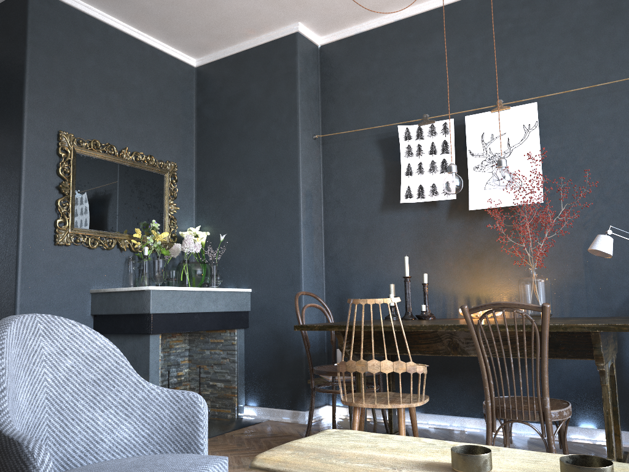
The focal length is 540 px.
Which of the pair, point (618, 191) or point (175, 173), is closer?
point (618, 191)

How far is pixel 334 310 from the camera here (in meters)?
4.19

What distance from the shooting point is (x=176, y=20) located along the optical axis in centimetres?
413

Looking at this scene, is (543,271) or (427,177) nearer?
(543,271)

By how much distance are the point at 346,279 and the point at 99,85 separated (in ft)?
7.56

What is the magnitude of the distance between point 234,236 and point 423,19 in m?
2.18

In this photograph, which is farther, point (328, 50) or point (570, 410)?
point (328, 50)

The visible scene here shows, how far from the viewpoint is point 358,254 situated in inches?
162

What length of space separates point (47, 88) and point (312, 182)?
6.36 ft

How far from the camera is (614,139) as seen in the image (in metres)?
3.25

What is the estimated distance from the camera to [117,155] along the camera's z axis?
4001 mm

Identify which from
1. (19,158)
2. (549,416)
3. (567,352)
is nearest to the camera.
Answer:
(549,416)

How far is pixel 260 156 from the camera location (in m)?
4.32

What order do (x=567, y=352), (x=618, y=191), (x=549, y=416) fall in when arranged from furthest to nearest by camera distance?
(x=618, y=191), (x=567, y=352), (x=549, y=416)

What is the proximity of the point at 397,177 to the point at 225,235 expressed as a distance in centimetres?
142

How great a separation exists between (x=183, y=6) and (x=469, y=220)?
2546mm

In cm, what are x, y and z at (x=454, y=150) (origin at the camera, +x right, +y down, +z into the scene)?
(97, -65, 378)

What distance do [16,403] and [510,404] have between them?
170 cm

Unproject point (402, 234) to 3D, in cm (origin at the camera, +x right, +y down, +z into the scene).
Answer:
(63, -7, 393)

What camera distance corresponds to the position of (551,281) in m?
3.37

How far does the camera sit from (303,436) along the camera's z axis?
347cm

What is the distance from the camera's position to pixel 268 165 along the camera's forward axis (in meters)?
4.27

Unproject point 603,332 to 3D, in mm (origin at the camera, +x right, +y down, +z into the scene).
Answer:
(1232, 375, 2323)
